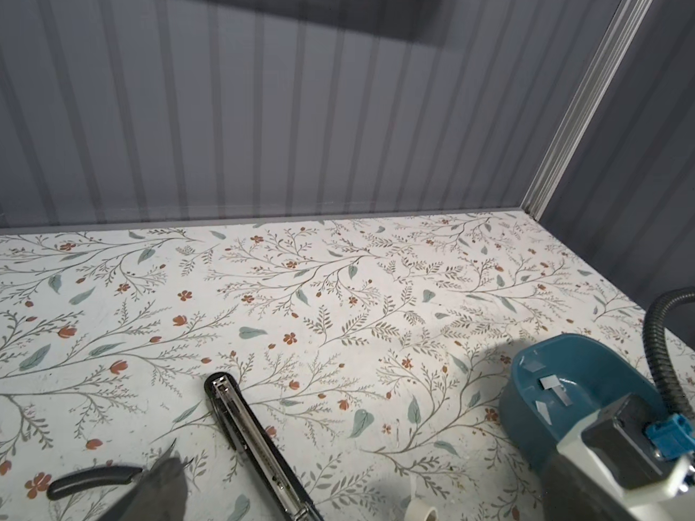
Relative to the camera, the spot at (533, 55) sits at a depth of 649 mm.
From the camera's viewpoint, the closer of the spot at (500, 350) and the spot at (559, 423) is the spot at (559, 423).
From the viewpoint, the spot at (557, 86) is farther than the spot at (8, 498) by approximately 434 mm.
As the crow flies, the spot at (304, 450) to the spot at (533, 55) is 713 mm.
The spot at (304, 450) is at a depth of 332 mm.
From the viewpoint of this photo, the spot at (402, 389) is 398 mm away.
